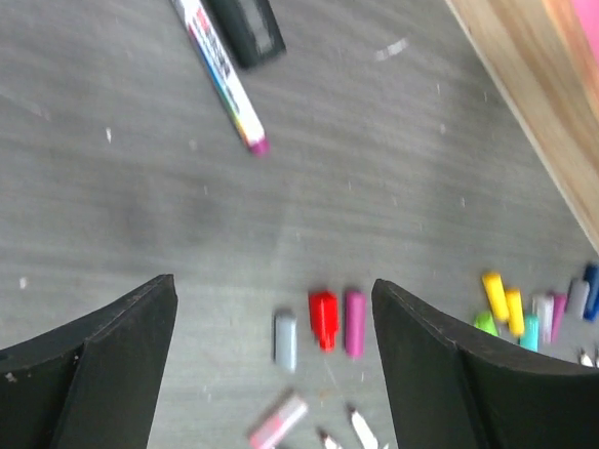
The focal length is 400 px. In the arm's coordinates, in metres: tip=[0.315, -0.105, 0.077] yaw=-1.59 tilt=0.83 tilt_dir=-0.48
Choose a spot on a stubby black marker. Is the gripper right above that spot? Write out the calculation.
Stubby black marker: pixel (243, 14)
Where the gripper would land: (219, 253)
Error right in the picture ≈ 0.006 m
Error up in the picture ≈ 0.109 m
Picture right, in the arm's axes = (cos(yaw), sin(yaw)) = (cos(-1.59), sin(-1.59)) = (-0.019, -1.000)
Picture up, in the arm's axes = (-sin(yaw), cos(yaw)) = (1.000, -0.019)
Move = error right × picture right + error up × picture up = 0.006 × (-0.019, -1.000) + 0.109 × (1.000, -0.019) = (0.109, -0.008) m
New position = tip + move = (0.315, -0.105) + (0.109, -0.008) = (0.424, -0.113) m
Distance to move = √(0.109² + (-0.008)²) = 0.109 m
Lined up (within 0.02 m)? 0.109 ≥ 0.02, so no
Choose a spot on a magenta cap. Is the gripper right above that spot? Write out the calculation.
Magenta cap: pixel (355, 299)
Where the gripper would land: (219, 253)
Error right in the picture ≈ 0.081 m
Error up in the picture ≈ -0.033 m
Picture right, in the arm's axes = (cos(yaw), sin(yaw)) = (cos(-1.59), sin(-1.59)) = (-0.019, -1.000)
Picture up, in the arm's axes = (-sin(yaw), cos(yaw)) = (1.000, -0.019)
Move = error right × picture right + error up × picture up = 0.081 × (-0.019, -1.000) + (-0.033) × (1.000, -0.019) = (-0.035, -0.080) m
New position = tip + move = (0.315, -0.105) + (-0.035, -0.080) = (0.280, -0.185) m
Distance to move = √((-0.035)² + (-0.080)²) = 0.087 m
Lined up (within 0.02 m)? 0.087 ≥ 0.02, so no
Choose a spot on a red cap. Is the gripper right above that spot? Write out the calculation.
Red cap: pixel (323, 304)
Where the gripper would land: (219, 253)
Error right in the picture ≈ 0.058 m
Error up in the picture ≈ -0.033 m
Picture right, in the arm's axes = (cos(yaw), sin(yaw)) = (cos(-1.59), sin(-1.59)) = (-0.019, -1.000)
Picture up, in the arm's axes = (-sin(yaw), cos(yaw)) = (1.000, -0.019)
Move = error right × picture right + error up × picture up = 0.058 × (-0.019, -1.000) + (-0.033) × (1.000, -0.019) = (-0.034, -0.057) m
New position = tip + move = (0.315, -0.105) + (-0.034, -0.057) = (0.281, -0.162) m
Distance to move = √((-0.034)² + (-0.057)²) = 0.066 m
Lined up (within 0.02 m)? 0.066 ≥ 0.02, so no
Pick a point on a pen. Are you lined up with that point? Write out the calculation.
Pen: pixel (250, 125)
Where the gripper would land: (219, 253)
Error right in the picture ≈ 0.013 m
Error up in the picture ≈ 0.062 m
Picture right, in the arm's axes = (cos(yaw), sin(yaw)) = (cos(-1.59), sin(-1.59)) = (-0.019, -1.000)
Picture up, in the arm's axes = (-sin(yaw), cos(yaw)) = (1.000, -0.019)
Move = error right × picture right + error up × picture up = 0.013 × (-0.019, -1.000) + 0.062 × (1.000, -0.019) = (0.062, -0.014) m
New position = tip + move = (0.315, -0.105) + (0.062, -0.014) = (0.377, -0.119) m
Distance to move = √(0.062² + (-0.014)²) = 0.064 m
Lined up (within 0.02 m)? 0.064 ≥ 0.02, so no
